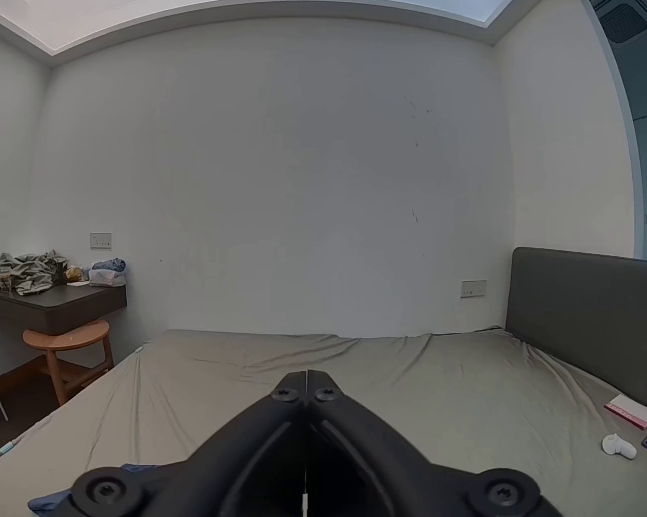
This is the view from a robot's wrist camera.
[request] Please report the distance between the lens and pixel (300, 29). A rough figure will do. Tell me briefly.
[reply] Somewhere near 1.3 metres.
[request] Need to know if pixel (95, 312) is further from the camera than pixel (244, 48).
[reply] No.
[request] Depth estimate for pixel (259, 1), please. A rough figure will do. Tell me briefly.
[reply] Looks like 1.1 metres.
[request] How far is pixel (334, 116) from me, looking through this camera? A rough figure will do. Tell me briefly.
[reply] Close to 1.4 metres.
[request] how about pixel (128, 346), is it farther than 2.1 metres from the camera
[reply] No.
[request] If you stretched a string from pixel (195, 137) straight to pixel (244, 48), how long would it be? A rough figure will do. Tell me briefly.
[reply] 0.6 metres or so.
[request] I'm wondering how far pixel (95, 312) is from pixel (300, 29). A rough figure will do. Tell me briefly.
[reply] Roughly 1.9 metres in a straight line.
[request] In the actual world, pixel (128, 346) is how far from pixel (334, 116)? A rough figure will do. Tell me briefly.
[reply] Somewhere around 1.8 metres.
